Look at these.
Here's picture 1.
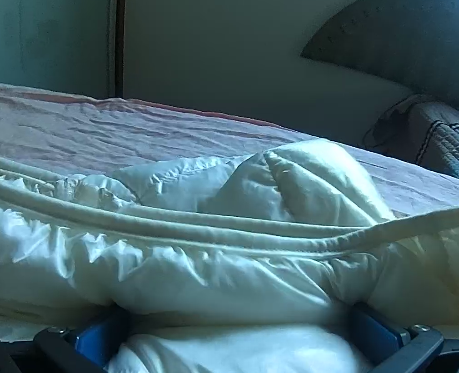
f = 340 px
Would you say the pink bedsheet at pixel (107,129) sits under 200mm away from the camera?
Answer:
nope
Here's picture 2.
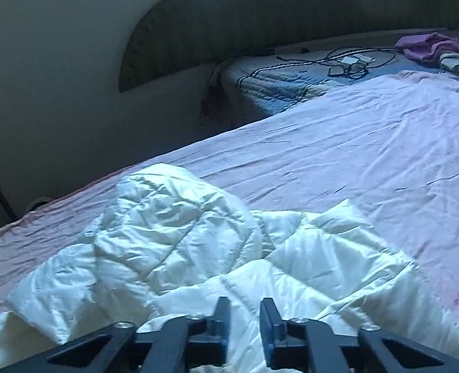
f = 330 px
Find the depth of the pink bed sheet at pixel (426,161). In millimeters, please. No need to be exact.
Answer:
It's roughly 379mm from the lens.
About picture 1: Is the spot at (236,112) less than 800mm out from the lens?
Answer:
nope
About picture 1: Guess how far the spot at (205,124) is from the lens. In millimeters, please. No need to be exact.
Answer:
336mm from the camera.
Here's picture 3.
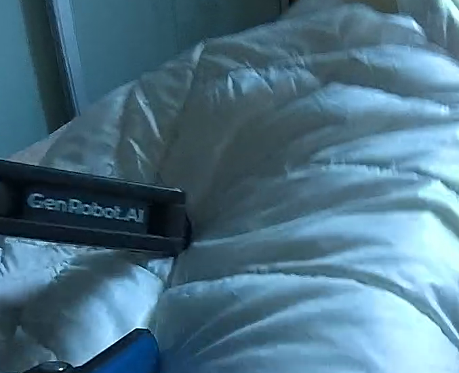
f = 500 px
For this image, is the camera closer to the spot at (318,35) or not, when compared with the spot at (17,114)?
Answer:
yep
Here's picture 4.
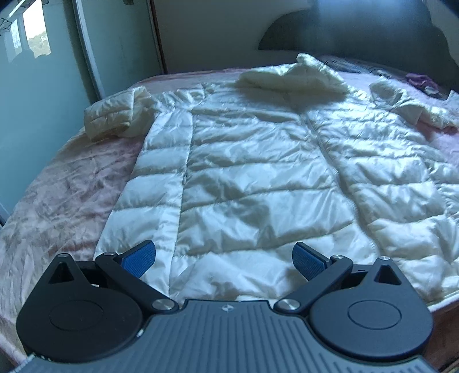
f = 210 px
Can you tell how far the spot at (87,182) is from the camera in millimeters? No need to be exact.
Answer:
About 286mm.
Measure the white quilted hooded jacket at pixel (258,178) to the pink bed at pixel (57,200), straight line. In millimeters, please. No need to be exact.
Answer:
Looks like 310mm.
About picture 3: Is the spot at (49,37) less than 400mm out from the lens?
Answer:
nope
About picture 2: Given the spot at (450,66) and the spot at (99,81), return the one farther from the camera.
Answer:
The more distant is the spot at (99,81).
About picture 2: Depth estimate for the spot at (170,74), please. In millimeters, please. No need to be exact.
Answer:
Roughly 1233mm from the viewpoint.
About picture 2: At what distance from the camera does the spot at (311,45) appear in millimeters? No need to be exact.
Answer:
It's about 1192mm away.
